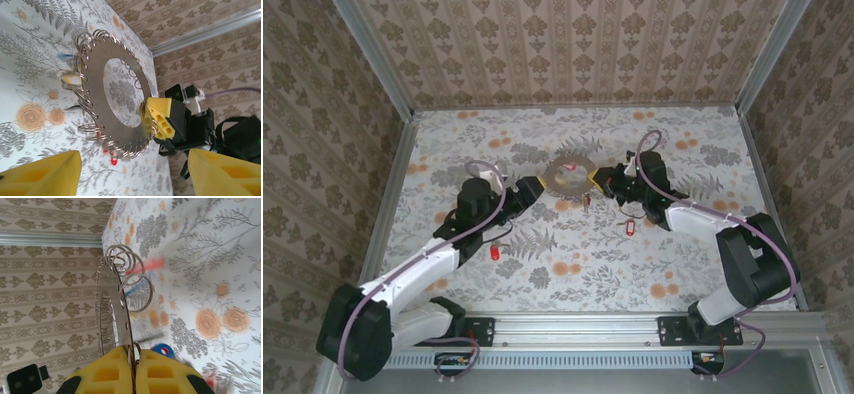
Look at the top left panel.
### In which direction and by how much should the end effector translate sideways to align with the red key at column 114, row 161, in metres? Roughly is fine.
Left 0.04m

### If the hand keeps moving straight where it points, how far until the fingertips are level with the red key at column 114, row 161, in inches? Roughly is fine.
8in

